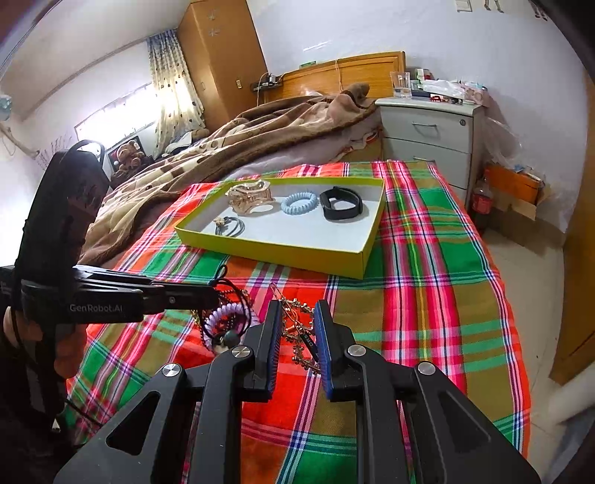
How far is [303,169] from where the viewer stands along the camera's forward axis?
1.378 feet

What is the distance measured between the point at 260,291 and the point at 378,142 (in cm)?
90.3

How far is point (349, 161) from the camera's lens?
83.3 centimetres

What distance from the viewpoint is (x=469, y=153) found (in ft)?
1.90

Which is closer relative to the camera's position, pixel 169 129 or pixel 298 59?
pixel 298 59

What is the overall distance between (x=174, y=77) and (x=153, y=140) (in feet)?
2.64

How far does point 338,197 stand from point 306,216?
0.06 meters

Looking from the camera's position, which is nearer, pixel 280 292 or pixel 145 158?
pixel 280 292

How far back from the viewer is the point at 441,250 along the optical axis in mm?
205

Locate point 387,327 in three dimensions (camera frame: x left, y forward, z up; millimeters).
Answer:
(-73, 164, -61)

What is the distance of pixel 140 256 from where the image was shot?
1.142 ft

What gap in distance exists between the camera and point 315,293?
207 millimetres

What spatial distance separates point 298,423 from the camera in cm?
12.3

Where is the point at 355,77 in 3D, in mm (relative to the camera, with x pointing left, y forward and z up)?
(-366, 1080, 1059)

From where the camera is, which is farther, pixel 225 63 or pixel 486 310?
pixel 225 63

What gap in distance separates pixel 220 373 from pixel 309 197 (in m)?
0.30

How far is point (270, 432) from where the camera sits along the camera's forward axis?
120 millimetres

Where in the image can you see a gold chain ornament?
(293, 317)
